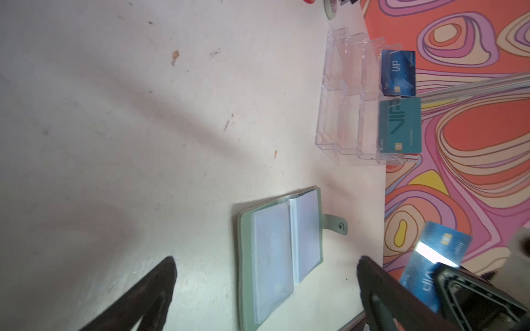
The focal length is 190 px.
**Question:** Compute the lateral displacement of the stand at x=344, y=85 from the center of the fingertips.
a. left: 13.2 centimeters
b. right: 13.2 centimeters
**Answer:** b. right: 13.2 centimeters

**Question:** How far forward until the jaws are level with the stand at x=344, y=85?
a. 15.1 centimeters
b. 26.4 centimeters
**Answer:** b. 26.4 centimeters

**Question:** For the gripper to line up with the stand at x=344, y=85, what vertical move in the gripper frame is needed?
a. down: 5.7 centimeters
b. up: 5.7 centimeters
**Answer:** b. up: 5.7 centimeters

